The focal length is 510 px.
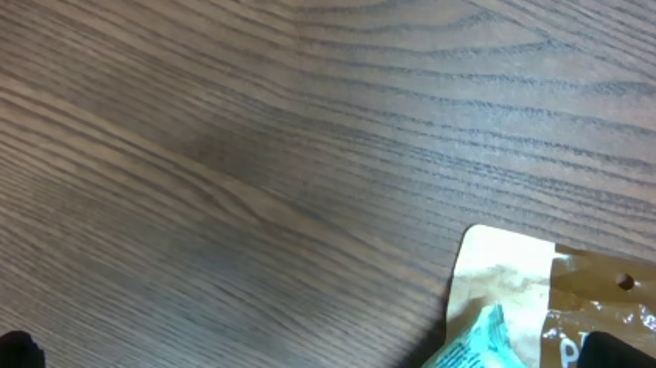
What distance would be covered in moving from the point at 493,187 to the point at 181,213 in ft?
0.518

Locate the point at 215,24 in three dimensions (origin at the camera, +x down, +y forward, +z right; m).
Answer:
(-0.080, 0.249, -0.056)

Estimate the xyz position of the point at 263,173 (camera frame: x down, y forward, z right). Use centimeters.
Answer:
(-0.6, 25.5, -3.3)

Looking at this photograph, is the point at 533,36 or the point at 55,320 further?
the point at 55,320

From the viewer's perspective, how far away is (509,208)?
0.831 feet

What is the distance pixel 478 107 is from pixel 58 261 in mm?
232

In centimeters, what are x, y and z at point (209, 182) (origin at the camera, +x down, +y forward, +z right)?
(-0.1, 25.6, -6.1)

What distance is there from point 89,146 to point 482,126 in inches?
7.86

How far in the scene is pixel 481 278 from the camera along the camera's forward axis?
25.3 cm

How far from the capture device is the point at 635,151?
0.249 m

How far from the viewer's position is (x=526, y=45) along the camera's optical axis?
0.246 m

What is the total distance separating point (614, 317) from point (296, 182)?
168mm

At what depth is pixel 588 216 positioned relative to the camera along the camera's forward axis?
0.828ft

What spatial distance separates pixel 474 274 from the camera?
0.832ft

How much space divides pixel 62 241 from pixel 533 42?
0.852 ft

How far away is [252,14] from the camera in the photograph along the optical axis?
9.75 inches

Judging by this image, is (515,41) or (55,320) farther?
(55,320)

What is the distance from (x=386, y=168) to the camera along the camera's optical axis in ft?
0.831

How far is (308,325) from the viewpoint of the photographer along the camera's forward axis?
10.30 inches

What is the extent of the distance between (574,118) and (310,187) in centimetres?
13.2
